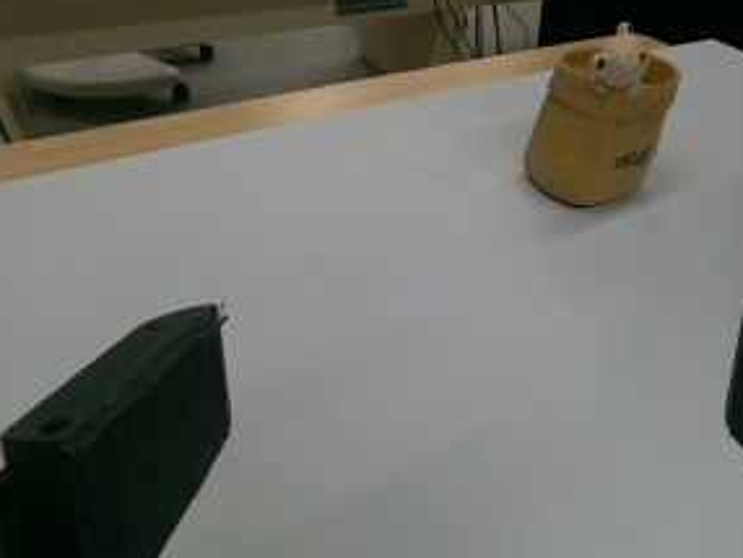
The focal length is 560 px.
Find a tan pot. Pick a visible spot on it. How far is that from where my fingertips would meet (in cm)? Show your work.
Where the fingertips would meet: pixel (469, 328), depth ~ 11.2 cm
Tan pot: pixel (591, 146), depth ~ 33.0 cm
Forward = object depth - fingertip depth = 33.0 - 11.2 = 21.8 cm
Right of the fingertips ~ 9.2 cm
Down from the fingertips ~ -9.4 cm
Straight-line distance = sqrt(forward**2 + right**2 + down**2) = sqrt(21.8**2 + 9.2**2 + (-9.4)**2) = 25.5 cm
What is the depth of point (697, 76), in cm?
55.0
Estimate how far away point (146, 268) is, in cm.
29.1
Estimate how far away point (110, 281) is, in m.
0.281
